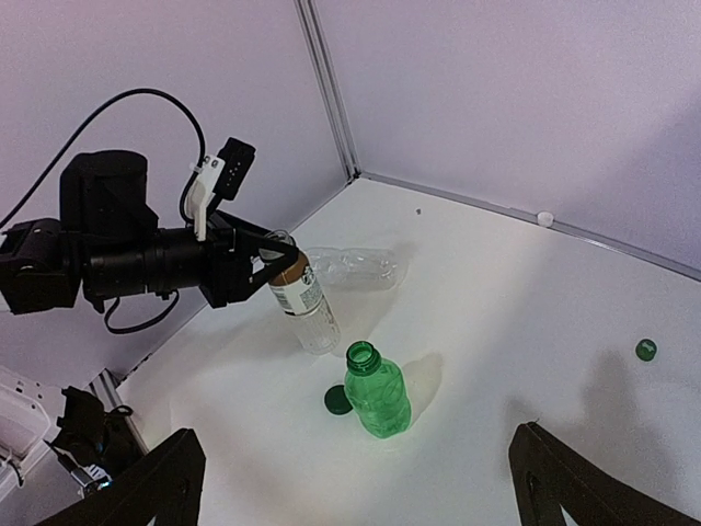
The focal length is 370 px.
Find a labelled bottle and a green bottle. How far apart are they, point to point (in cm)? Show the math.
Labelled bottle: at (296, 287), depth ≈ 39.8 cm
Green bottle: at (376, 391), depth ≈ 34.0 cm
Offset in the image plane ≈ 12.6 cm
Depth offset = 39.8 - 34.0 = 5.8 cm
Straight-line distance = sqrt(offset in the image plane^2 + depth offset^2) = sqrt(12.6^2 + 5.8^2) = 13.9 cm
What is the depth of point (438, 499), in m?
0.343
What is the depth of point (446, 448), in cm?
38.5
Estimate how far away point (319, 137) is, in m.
0.835
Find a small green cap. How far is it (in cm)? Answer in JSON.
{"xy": [336, 402], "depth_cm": 46.0}
